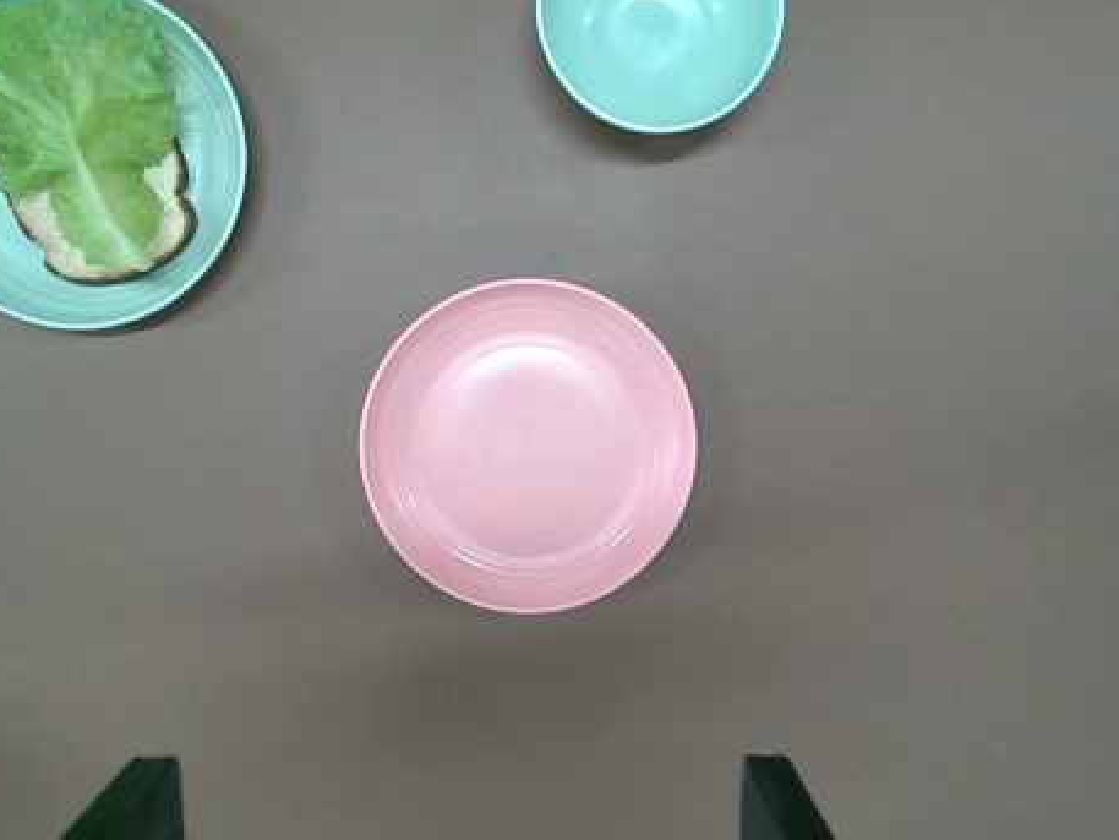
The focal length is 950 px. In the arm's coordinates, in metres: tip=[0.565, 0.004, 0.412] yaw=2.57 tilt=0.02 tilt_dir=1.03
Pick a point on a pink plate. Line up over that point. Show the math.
Pink plate: at (530, 444)
Going straight down, the gripper lands at: (507, 447)
Offset right in the picture ≈ 0.013 m
Offset up in the picture ≈ 0.001 m
Picture right, in the arm's axes = (cos(yaw), sin(yaw)) = (cos(2.57), sin(2.57)) = (-0.841, 0.541)
Picture up, in the arm's axes = (-sin(yaw), cos(yaw)) = (-0.541, -0.841)
Move = offset right * picture right + offset up * picture up = 0.013 * (-0.841, 0.541) + 0.001 * (-0.541, -0.841) = (-0.011, 0.006) m
New position = tip + move = (0.565, 0.004) + (-0.011, 0.006) = (0.554, 0.010) m
Length of the move = sqrt((-0.011)^2 + 0.006^2) = 0.013 m
Lined up to begin with (within 0.02 m)? 0.013 < 0.02, so yes
